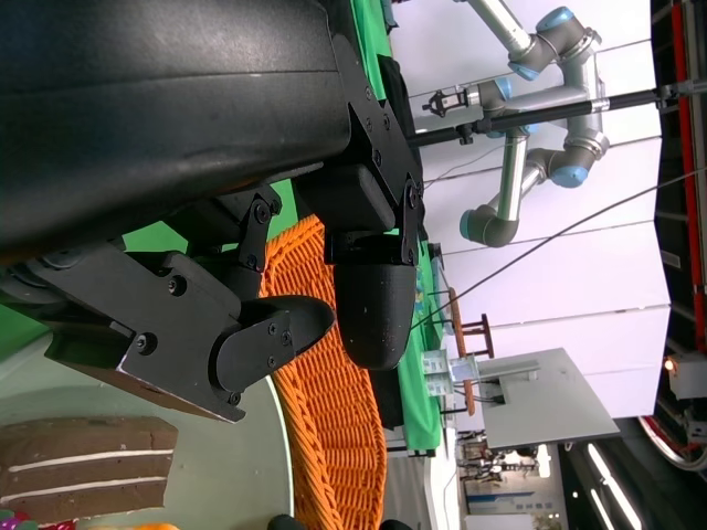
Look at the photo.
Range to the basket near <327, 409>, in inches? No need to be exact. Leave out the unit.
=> 18
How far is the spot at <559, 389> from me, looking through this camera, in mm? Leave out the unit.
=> 1354
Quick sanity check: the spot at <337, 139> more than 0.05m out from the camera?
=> yes
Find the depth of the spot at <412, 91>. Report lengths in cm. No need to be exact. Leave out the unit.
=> 183
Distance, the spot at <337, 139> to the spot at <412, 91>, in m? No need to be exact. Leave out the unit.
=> 1.89
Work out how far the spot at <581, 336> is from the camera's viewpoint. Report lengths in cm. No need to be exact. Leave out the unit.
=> 200
